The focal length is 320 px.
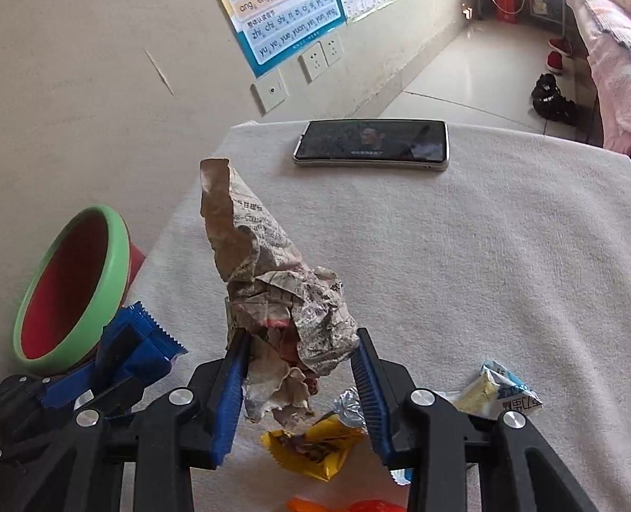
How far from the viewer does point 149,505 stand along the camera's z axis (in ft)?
0.126

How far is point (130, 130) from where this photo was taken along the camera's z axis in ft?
1.585

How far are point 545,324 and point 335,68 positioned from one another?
90.0 cm

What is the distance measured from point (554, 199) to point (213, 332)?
32.7 centimetres

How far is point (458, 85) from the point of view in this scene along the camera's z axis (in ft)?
3.647

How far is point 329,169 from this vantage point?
319 mm

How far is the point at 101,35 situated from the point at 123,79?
0.101 metres

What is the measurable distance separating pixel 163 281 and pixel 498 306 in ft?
0.988

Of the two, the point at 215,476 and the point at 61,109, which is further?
the point at 61,109

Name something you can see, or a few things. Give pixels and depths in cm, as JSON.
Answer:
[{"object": "crumpled newspaper wad", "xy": [283, 294], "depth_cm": 10.6}, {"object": "pale blue-white wrapper", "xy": [500, 392], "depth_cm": 14.1}, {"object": "yellow wrapper", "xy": [314, 444], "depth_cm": 16.1}, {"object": "smartphone", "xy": [371, 142], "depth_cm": 31.2}]

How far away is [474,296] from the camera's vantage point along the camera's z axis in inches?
8.27

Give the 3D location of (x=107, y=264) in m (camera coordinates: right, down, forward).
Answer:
(-0.224, 0.008, 0.290)

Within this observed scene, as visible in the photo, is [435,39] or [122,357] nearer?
[122,357]

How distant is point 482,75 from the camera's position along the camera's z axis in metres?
1.124

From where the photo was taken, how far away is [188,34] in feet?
1.550

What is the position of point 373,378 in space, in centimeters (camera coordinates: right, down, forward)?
(1.8, 3.6, 8.8)

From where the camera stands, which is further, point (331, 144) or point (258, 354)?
point (331, 144)

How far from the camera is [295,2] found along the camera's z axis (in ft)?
2.010
